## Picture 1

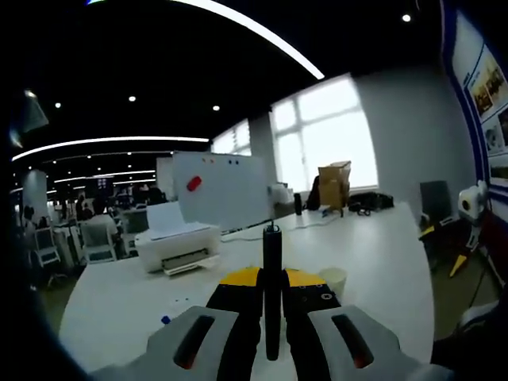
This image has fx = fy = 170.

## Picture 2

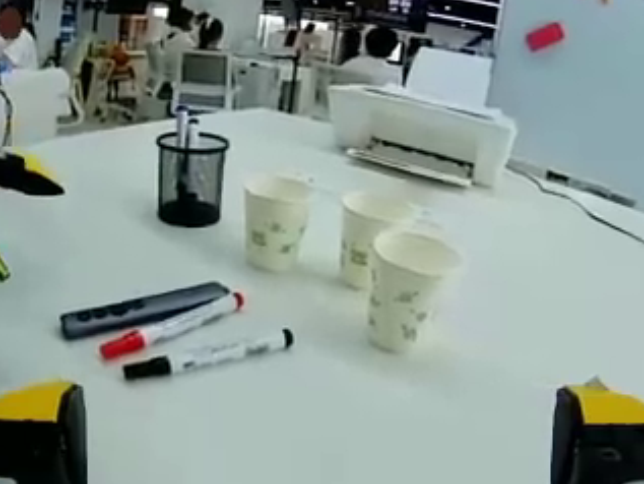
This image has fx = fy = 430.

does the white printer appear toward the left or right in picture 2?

right

